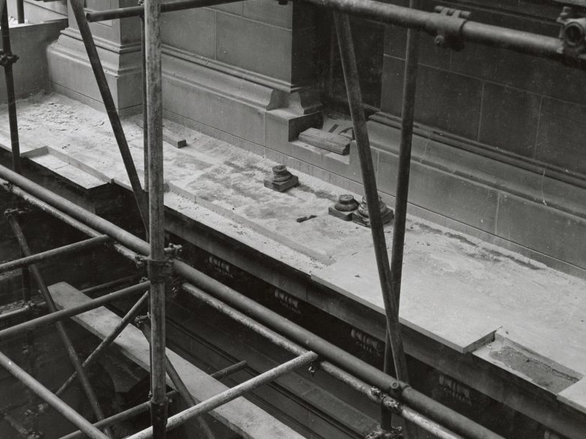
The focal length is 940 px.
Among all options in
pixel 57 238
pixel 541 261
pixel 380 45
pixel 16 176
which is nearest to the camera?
pixel 16 176

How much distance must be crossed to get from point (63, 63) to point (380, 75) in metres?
4.42

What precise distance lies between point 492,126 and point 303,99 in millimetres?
2365

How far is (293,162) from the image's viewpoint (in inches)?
372

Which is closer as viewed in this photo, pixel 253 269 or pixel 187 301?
pixel 253 269

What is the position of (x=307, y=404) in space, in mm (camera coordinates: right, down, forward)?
(128, 1636, 8329)

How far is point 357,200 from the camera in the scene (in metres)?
8.60

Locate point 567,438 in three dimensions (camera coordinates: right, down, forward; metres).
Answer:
(1.76, 1.41, 6.10)

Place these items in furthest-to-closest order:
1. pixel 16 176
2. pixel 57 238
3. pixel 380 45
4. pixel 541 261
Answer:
pixel 57 238 → pixel 380 45 → pixel 541 261 → pixel 16 176

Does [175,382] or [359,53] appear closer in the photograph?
[175,382]

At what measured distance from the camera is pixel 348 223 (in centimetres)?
827

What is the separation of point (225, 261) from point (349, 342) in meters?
1.52

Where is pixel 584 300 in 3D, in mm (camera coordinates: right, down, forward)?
(2175, 603, 7035)

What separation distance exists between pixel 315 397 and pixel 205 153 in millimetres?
3093

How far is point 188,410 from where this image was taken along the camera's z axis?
5140mm

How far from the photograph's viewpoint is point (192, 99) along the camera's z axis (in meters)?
10.5

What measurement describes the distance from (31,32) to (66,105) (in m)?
1.03

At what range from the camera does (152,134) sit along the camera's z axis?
4.44m

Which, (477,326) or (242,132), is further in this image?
(242,132)

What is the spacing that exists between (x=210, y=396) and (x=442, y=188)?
266cm

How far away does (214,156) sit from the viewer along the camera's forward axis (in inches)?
389

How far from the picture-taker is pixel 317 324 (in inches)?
307

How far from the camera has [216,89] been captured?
33.2 feet
